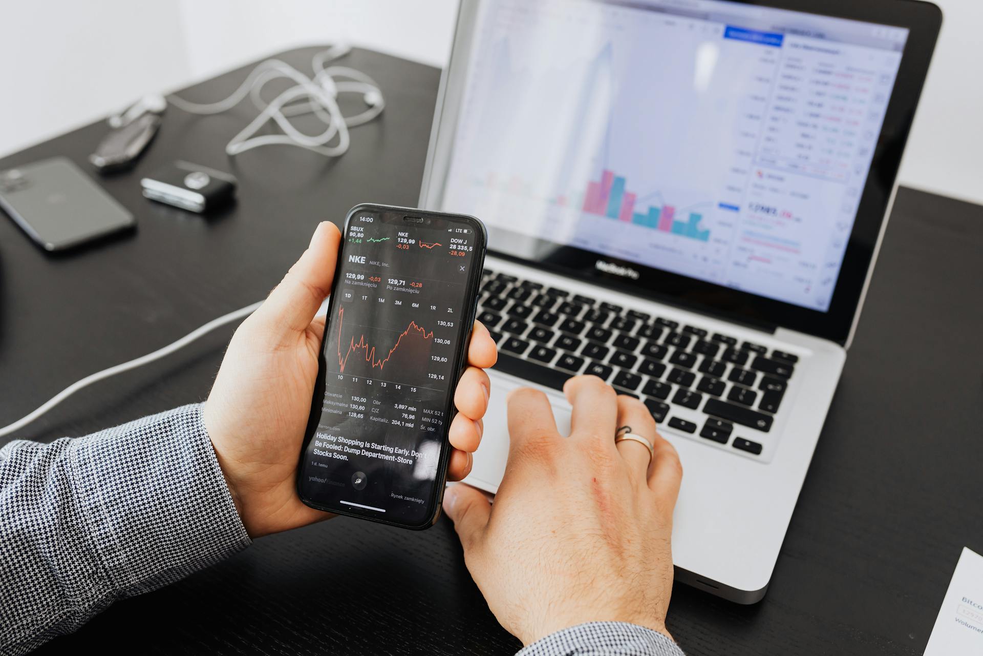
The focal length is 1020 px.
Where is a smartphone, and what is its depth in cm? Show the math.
Pixel: (391, 364)
Opposite edges: (362, 517), (421, 210)
Span in the image = √((421 − 362)² + (517 − 210)²) = 313 px
Real span ≈ 15.5 cm
Depth = focal length × real span / span in the image = 1020 × 15.5 / 313 = 50.5 cm
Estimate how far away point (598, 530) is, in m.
0.47
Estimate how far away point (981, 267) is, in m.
0.73
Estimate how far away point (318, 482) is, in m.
0.49
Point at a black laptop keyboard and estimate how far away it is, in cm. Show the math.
Pixel: (637, 358)
Opposite edges: (481, 308), (778, 402)
Span in the image = √((778 − 481)² + (402 − 308)²) = 312 px
Real span ≈ 18.5 cm
Depth = focal length × real span / span in the image = 1020 × 18.5 / 312 = 60.5 cm
